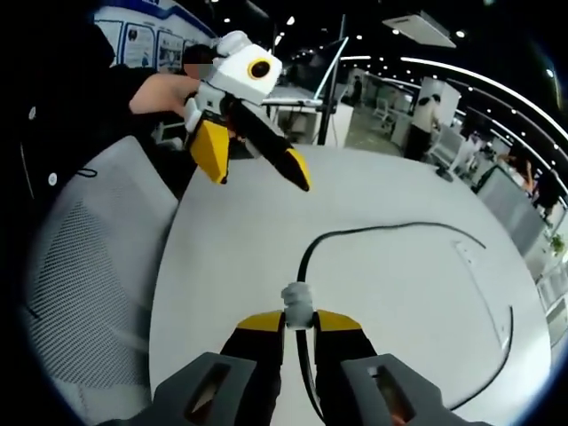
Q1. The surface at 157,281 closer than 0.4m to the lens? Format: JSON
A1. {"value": true}

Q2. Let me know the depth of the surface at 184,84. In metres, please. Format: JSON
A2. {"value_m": 0.159}

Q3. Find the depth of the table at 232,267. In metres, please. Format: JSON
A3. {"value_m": 0.238}

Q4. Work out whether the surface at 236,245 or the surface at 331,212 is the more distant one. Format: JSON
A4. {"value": "surface at 331,212"}

